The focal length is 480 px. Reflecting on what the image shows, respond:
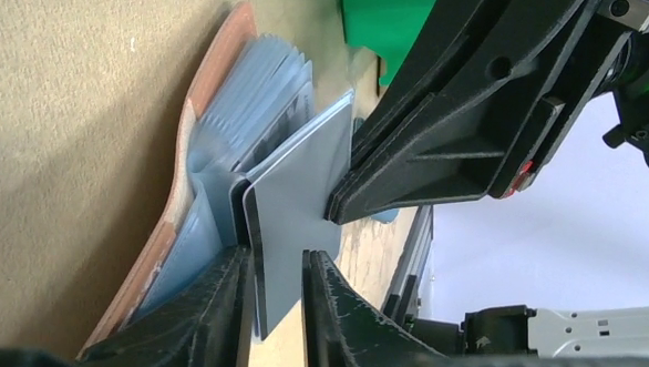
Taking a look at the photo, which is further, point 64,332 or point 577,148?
point 577,148

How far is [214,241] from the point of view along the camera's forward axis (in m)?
0.137

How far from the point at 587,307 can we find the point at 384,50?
0.639 m

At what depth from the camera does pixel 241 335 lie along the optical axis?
0.123m

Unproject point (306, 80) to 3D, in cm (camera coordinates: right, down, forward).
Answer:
(-0.7, -3.6, 16.5)

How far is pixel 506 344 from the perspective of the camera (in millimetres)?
490

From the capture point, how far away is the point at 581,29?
0.182 metres

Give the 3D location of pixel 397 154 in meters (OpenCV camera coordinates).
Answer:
(0.027, -0.011, 0.180)

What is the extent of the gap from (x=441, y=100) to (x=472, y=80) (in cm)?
1.3

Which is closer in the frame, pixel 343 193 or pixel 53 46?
pixel 53 46

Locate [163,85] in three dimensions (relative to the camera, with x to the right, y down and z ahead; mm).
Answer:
(-50, -30, 146)

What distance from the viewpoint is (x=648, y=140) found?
251mm

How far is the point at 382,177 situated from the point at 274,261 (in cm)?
5.3

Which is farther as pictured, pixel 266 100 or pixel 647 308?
pixel 647 308

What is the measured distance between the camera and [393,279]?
1.838 ft

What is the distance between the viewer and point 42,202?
108 mm

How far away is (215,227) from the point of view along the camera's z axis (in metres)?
0.138

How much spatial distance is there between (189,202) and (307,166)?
0.041 meters

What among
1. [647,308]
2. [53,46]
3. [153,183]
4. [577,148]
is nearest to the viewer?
[53,46]

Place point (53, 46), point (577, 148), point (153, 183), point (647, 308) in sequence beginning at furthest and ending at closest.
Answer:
point (577, 148) → point (647, 308) → point (153, 183) → point (53, 46)

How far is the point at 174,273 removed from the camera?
0.403 ft

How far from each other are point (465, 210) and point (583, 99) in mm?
594
